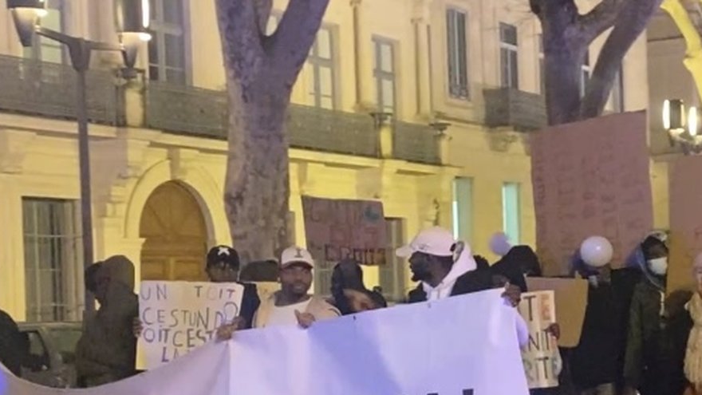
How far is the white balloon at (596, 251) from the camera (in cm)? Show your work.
Edge pixels: (579, 251), (613, 251)
Actual size ≈ 22.3 cm
Apparent size = 613 - 579 = 34 px
Focal length ≈ 1610 px
Distance = focal length * actual size / apparent size = 1610 * 22.3 / 34 = 1056.0 cm
